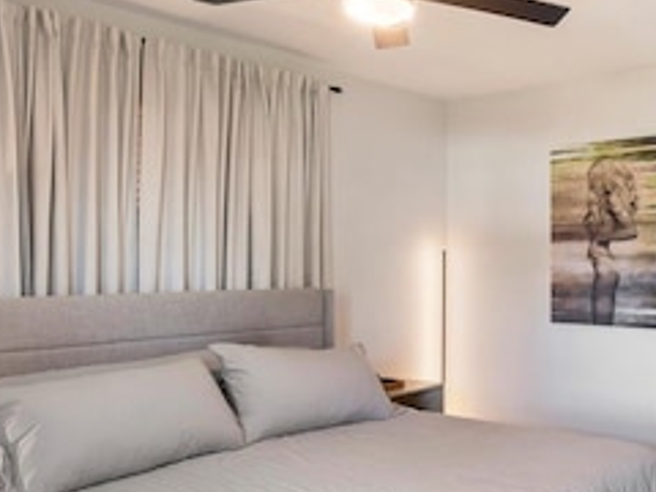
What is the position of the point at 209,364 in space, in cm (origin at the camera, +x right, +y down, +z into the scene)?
(-46, 50, 334)

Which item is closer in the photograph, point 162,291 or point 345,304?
point 162,291

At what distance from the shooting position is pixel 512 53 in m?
4.11

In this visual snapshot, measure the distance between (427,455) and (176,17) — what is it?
8.14ft

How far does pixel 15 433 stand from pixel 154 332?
109 cm

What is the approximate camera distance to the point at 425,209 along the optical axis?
5.25m

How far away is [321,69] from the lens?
4590 millimetres

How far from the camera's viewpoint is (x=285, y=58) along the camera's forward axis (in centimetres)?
441

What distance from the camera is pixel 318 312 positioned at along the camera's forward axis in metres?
4.22

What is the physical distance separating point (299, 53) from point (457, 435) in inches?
96.1

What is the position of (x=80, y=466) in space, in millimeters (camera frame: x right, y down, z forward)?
(-731, 685, 2527)

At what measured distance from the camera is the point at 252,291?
3.98m

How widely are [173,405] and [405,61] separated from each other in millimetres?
2518

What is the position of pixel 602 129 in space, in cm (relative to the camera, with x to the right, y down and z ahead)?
(175, -74, 452)

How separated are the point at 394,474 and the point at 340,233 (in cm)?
237

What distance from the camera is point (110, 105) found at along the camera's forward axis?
364 centimetres

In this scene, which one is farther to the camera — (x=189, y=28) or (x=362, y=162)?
(x=362, y=162)

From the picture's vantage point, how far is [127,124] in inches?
145

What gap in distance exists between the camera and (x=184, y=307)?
3.69 m

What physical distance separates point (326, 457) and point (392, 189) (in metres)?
2.58

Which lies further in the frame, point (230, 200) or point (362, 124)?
point (362, 124)
